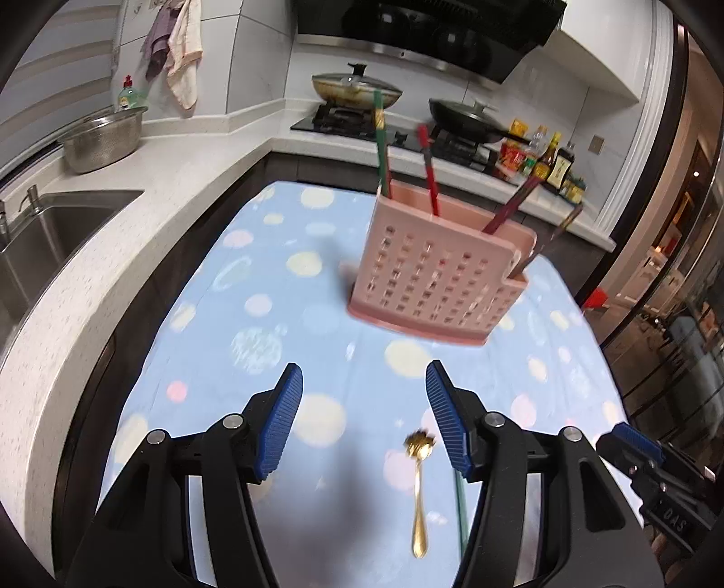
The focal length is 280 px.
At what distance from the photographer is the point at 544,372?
0.314 m

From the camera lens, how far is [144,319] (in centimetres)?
26.6

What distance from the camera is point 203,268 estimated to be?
1.035 feet

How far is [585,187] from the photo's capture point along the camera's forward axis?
0.896 metres

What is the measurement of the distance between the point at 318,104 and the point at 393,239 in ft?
3.661

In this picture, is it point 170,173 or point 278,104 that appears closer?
point 170,173

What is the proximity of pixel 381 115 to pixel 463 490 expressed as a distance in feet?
1.138

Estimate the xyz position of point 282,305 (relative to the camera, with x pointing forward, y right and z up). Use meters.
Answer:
(0.301, -0.090, -0.013)

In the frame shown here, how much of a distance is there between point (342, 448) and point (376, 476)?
0.038m

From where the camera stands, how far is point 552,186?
3.119 feet

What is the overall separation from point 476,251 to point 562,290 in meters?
0.423

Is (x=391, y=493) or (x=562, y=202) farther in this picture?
(x=562, y=202)

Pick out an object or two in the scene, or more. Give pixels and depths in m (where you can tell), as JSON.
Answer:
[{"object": "steel sink", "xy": [49, 235]}, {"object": "pink perforated utensil holder", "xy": [434, 276], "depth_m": 0.264}, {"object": "gold spoon", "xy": [419, 493], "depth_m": 0.189}, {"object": "tabletop", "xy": [254, 289], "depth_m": 0.307}, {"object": "gas hob", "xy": [398, 131]}]

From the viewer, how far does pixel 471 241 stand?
0.750 ft

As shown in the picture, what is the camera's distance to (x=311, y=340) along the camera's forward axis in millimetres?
280

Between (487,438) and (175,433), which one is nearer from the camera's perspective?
(487,438)

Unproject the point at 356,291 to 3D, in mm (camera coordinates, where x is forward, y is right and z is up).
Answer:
(302, -7, 2)

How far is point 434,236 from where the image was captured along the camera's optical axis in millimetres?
233
